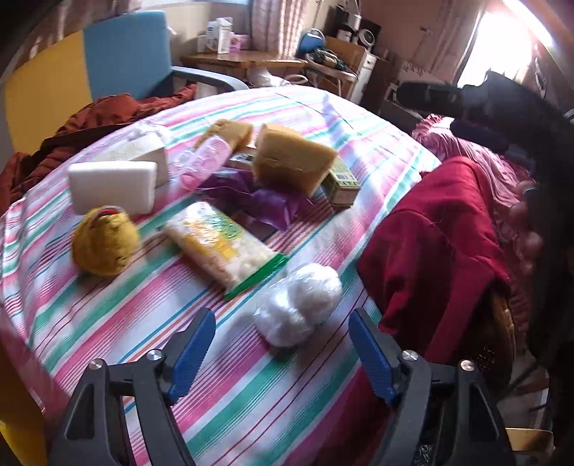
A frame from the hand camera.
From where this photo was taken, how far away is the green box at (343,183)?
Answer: 24.0 centimeters or so.
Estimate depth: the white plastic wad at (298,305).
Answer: Its depth is about 14.7 centimeters.
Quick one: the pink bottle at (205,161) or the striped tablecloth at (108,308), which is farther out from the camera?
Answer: The pink bottle, it's more distant.
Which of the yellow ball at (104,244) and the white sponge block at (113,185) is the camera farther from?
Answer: The white sponge block is more distant.
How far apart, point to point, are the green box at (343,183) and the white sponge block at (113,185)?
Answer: Roughly 24.7 centimeters in a straight line.
